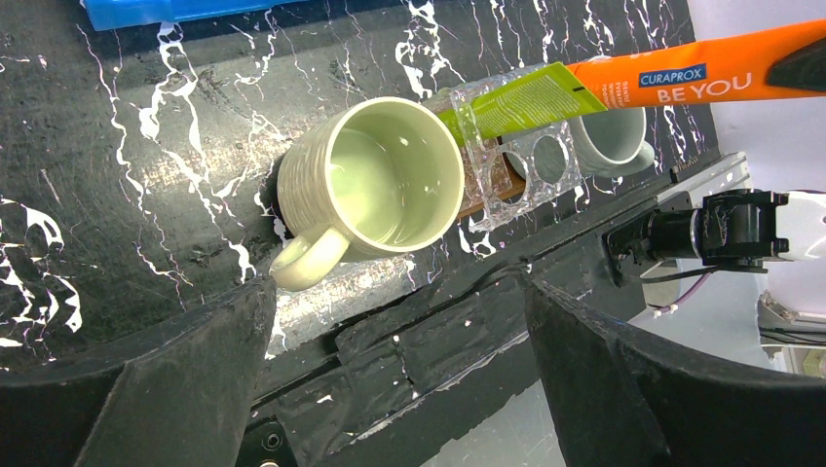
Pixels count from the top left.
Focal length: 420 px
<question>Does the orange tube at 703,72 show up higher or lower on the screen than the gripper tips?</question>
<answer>The orange tube at 703,72 is higher in the shot.</answer>
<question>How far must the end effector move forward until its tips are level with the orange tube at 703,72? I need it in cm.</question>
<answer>Something like 11.9 centimeters.</answer>
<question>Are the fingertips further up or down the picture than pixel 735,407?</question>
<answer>The fingertips are further up in the picture.</answer>
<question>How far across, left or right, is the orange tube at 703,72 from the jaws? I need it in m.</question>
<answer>Should be 0.155 meters right.</answer>
